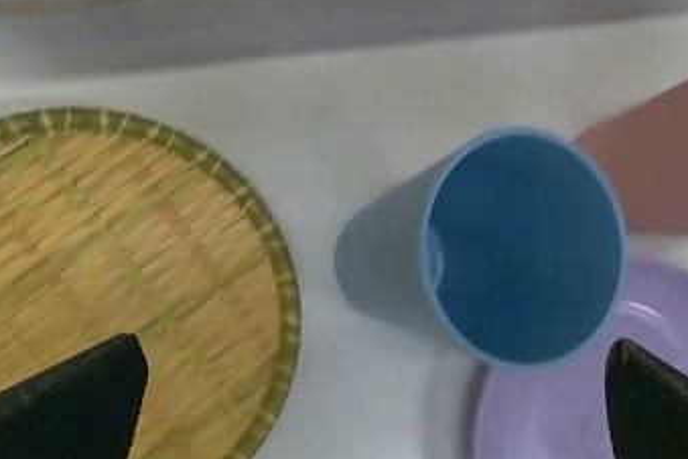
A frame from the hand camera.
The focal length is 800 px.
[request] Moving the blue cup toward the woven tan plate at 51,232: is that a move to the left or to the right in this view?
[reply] left
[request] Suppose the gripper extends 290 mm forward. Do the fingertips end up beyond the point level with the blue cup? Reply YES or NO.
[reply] YES
